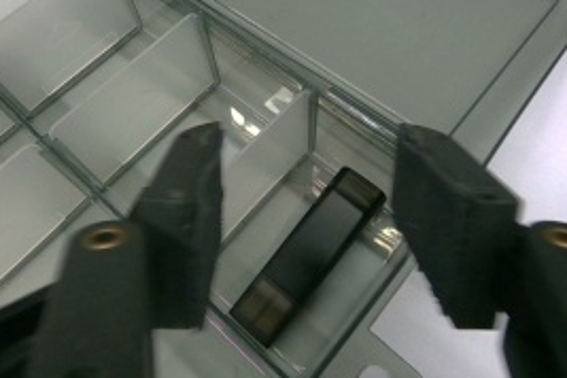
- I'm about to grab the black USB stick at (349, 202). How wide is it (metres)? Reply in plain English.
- The width of the black USB stick at (349, 202) is 0.016 metres.
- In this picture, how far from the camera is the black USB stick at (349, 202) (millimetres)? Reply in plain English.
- In this image, the depth of the black USB stick at (349, 202) is roughly 151 millimetres.
